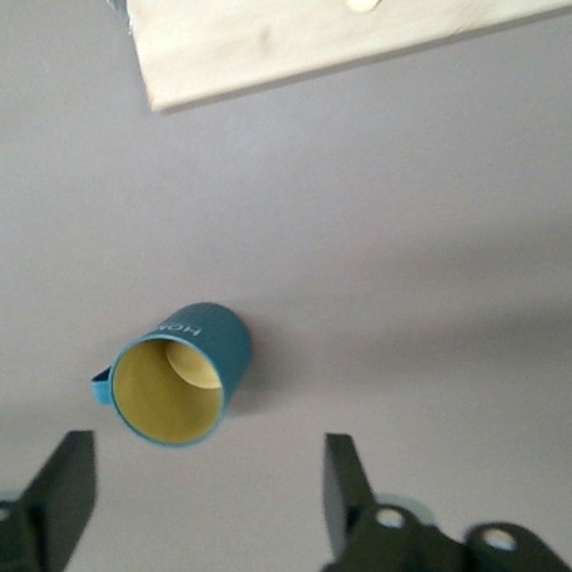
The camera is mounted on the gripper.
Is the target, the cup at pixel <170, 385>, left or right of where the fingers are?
left
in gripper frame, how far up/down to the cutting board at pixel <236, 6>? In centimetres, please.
20.5 up
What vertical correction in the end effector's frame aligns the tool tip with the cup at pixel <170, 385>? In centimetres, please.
8.0 down
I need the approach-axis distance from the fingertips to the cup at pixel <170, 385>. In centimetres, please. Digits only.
28.2
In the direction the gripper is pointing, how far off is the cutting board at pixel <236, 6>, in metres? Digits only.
0.275
